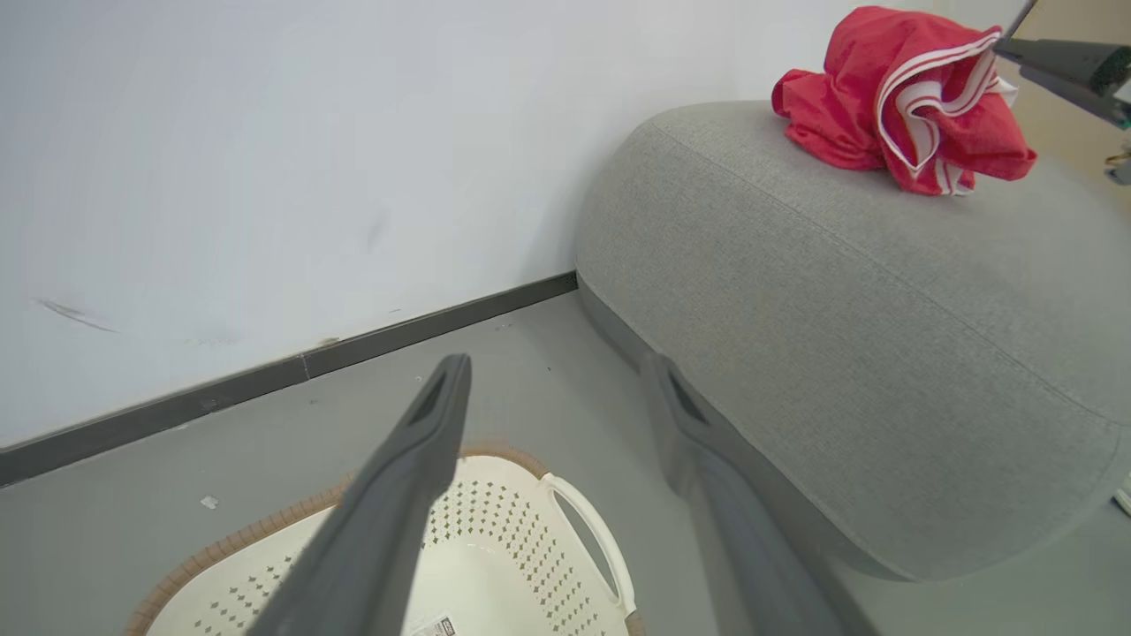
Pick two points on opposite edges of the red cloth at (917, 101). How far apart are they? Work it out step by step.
True span ≈ 20.5 cm
Edge pixels: (784, 76), (1015, 121)
Span in the image = sqrt((1015 - 784)^2 + (121 - 76)^2) = 235 px
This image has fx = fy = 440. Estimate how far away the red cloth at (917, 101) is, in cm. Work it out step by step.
Distance from the camera = focal length * true span / span in the image = 440 * 20.5 / 235 = 38.4 cm
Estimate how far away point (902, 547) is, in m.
0.39
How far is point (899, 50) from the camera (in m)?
0.36
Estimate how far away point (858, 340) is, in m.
0.36
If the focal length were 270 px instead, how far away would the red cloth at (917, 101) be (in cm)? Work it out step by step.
Distance from the camera = focal length * true span / span in the image = 270 * 20.5 / 235 = 23.6 cm
